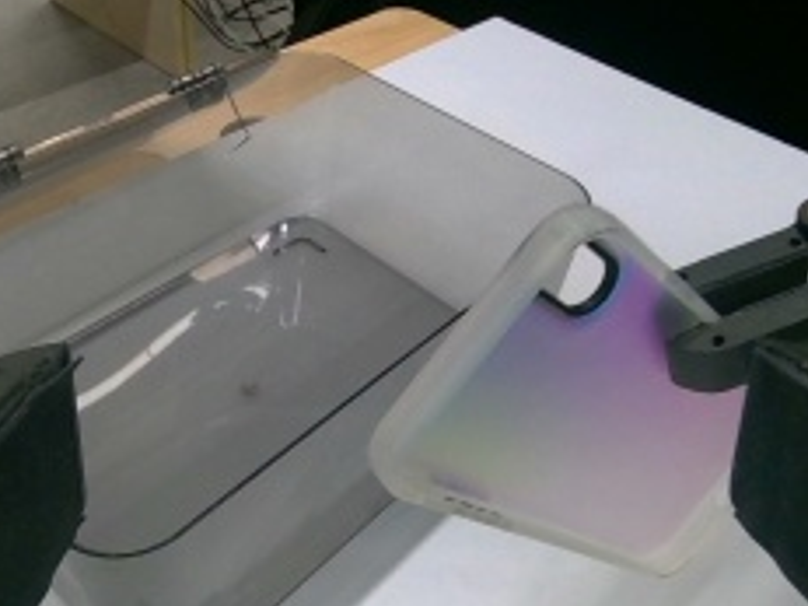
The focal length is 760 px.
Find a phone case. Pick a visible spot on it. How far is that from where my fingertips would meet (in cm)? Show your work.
Where the fingertips would meet: pixel (391, 383), depth ~ 11.4 cm
Phone case: pixel (543, 439), depth ~ 19.0 cm
Ahead = object depth - fingertip depth = 19.0 - 11.4 = 7.6 cm
Right of the fingertips ~ 4.5 cm
Down from the fingertips ~ 1.9 cm
Straight-line distance = sqrt(ahead**2 + right**2 + down**2) = sqrt(7.6**2 + 4.5**2 + 1.9**2) = 9.0 cm
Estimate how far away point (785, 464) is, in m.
0.09
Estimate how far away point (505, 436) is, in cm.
18.3
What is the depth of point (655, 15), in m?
1.03
